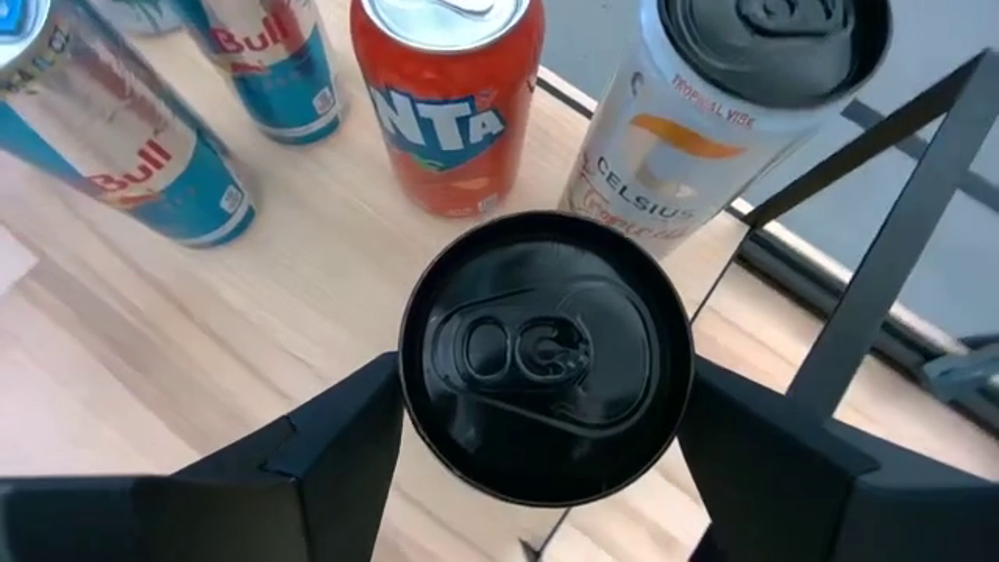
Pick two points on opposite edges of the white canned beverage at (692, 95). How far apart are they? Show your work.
Physical span ≈ 4.9 cm
Endpoints: (620, 66), (803, 140)
Apparent span = √((803 - 620)² + (140 - 66)²) = 197 px
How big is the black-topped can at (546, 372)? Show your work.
Physical span ≈ 5.6 cm
Endpoints: (546, 213), (546, 506)
Apparent span = 506 - 213 = 293 px
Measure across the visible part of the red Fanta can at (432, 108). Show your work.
Physical span ≈ 5.6 cm
Endpoints: (375, 108), (528, 108)
Apparent span = 528 - 375 = 153 px
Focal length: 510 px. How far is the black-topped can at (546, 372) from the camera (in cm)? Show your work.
Distance from the camera = focal length × physical span / apparent span = 510 × 5.6 / 293 = 9.7 cm
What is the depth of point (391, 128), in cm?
19.3
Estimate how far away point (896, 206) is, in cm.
12.8
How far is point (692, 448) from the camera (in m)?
0.096
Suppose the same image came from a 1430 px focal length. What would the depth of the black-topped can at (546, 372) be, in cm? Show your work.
Distance from the camera = focal length × physical span / apparent span = 1430 × 5.6 / 293 = 27.3 cm
